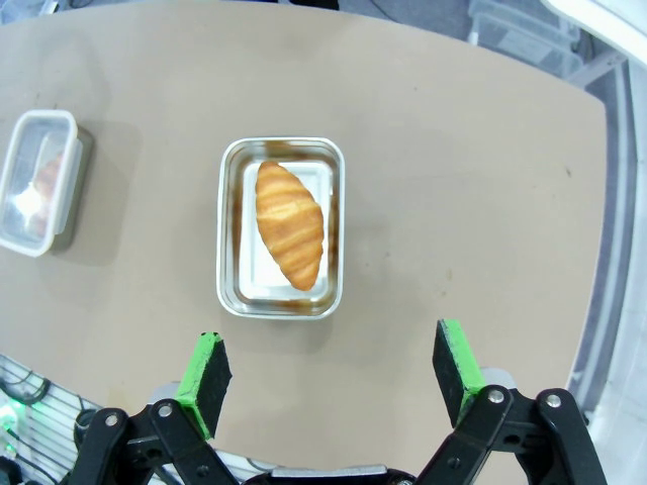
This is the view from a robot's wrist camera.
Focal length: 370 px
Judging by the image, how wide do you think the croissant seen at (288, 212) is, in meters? 0.067 meters
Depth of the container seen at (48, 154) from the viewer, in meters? 0.420 meters
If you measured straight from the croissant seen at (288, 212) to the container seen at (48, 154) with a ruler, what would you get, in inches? 15.3 inches
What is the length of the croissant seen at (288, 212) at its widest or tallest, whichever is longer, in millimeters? 118 millimeters
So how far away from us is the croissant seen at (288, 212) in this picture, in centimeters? 36.6 centimeters
